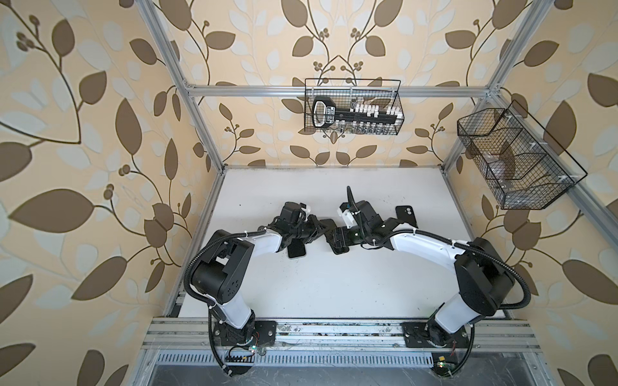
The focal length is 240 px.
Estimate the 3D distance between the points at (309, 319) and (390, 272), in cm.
33.6
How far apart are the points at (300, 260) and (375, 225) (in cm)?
36.8
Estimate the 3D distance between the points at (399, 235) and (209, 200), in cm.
93.0
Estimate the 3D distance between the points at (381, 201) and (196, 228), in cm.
84.7
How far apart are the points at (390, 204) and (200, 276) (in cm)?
83.3
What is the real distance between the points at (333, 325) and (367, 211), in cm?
40.3
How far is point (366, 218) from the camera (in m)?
0.686
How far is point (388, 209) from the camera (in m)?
1.066
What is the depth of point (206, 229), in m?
1.027
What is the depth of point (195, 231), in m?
1.053
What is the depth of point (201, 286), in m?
0.474
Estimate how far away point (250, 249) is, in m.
0.499
